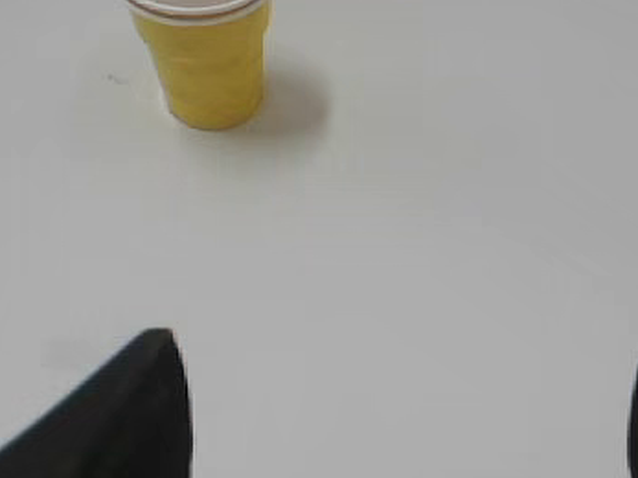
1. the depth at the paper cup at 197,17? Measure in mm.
It's 378 millimeters away.
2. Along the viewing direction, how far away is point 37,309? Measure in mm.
It's 382 millimeters away.
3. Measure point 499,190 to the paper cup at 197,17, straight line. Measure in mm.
Roughly 155 millimeters in a straight line.
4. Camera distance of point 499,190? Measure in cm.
Looks like 42 centimeters.
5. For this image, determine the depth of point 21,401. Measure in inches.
14 inches or so.
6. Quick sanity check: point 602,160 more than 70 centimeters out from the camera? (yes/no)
No.
